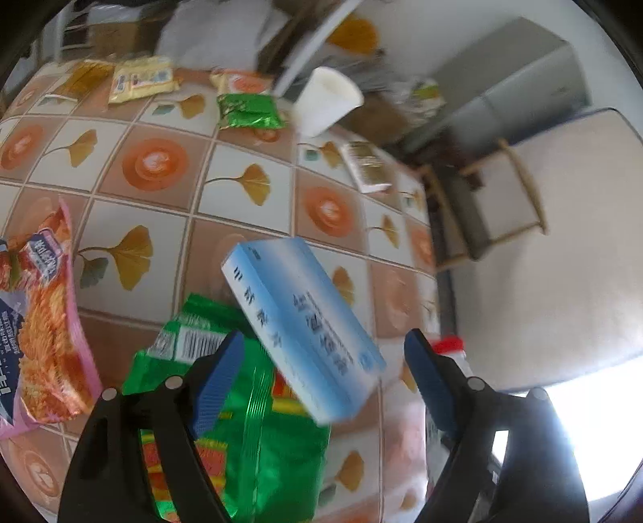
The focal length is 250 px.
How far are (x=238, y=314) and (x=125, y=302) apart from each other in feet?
0.302

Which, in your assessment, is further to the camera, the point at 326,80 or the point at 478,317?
the point at 478,317

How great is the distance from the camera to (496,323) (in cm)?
105.2

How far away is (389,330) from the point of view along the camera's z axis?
0.285 m

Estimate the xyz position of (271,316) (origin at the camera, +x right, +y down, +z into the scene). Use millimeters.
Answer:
(-31, 29, 152)

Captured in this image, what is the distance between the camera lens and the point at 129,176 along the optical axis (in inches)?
6.43

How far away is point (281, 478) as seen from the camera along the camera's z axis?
0.125 metres

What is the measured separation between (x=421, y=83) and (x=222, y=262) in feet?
6.510

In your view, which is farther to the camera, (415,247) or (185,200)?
(415,247)

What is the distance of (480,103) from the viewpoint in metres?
1.036

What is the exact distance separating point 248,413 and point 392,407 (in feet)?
0.599

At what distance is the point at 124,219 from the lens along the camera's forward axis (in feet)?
0.507

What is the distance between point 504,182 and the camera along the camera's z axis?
1.162m

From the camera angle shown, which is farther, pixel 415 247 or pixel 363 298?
pixel 415 247

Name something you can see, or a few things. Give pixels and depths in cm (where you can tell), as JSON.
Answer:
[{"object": "pink snack bag", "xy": [44, 322]}, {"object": "table", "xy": [249, 181], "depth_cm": 23.7}, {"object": "flat gold-and-white packet", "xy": [367, 167], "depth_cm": 32.7}, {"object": "green wrapper", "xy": [257, 426], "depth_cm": 14.2}]

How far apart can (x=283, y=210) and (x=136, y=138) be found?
0.184 meters

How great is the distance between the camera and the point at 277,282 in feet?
0.549

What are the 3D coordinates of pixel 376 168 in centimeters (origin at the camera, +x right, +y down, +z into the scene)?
(8.3, -15.0, 33.9)
